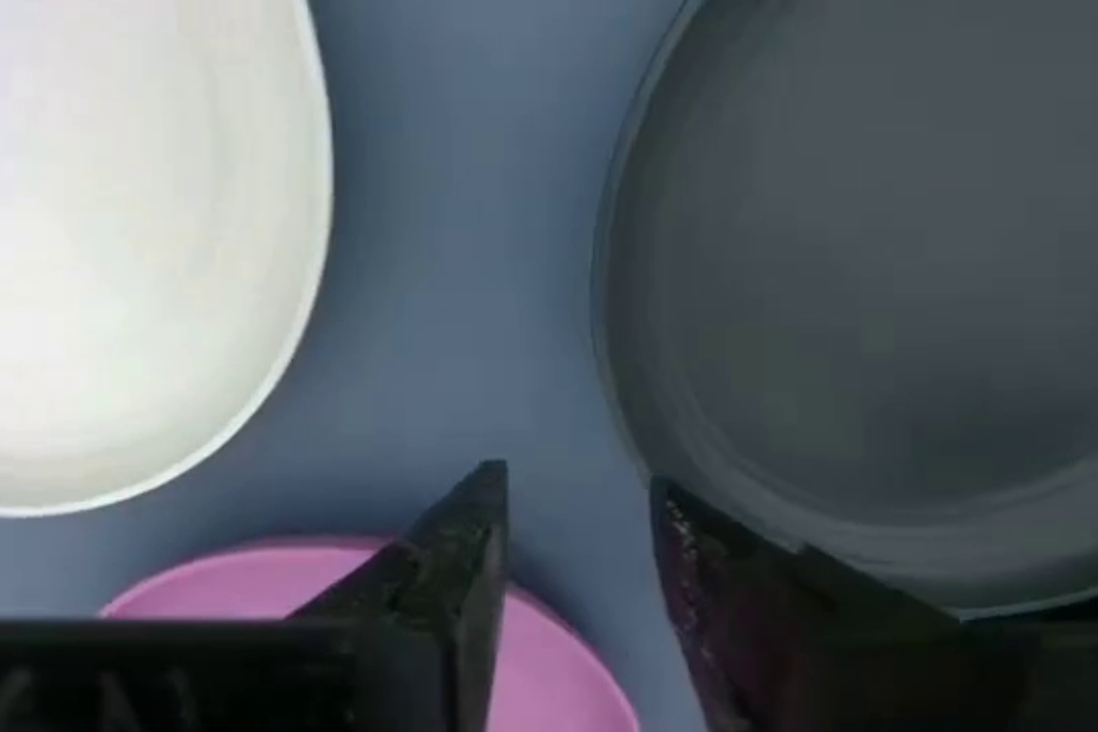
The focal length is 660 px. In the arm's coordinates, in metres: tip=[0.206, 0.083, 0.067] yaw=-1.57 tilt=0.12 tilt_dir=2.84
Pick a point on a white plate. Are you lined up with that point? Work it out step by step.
White plate: at (92, 133)
Spot straight below the gripper: (556, 309)
Error right in the picture ≈ -0.112 m
Error up in the picture ≈ 0.045 m
Picture right, in the arm's axes = (cos(yaw), sin(yaw)) = (cos(-1.57), sin(-1.57)) = (0.001, -1.000)
Picture up, in the arm's axes = (-sin(yaw), cos(yaw)) = (1.000, 0.001)
Move = error right · picture right + error up · picture up = -0.112 · (0.001, -1.000) + 0.045 · (1.000, 0.001) = (0.045, 0.112) m
Target = tip + move = (0.206, 0.083) + (0.045, 0.112) = (0.251, 0.195) m
Length of the move = √(0.045² + 0.112²) = 0.121 m
Lined up (within 0.02 m)? 0.121 ≥ 0.02, so no
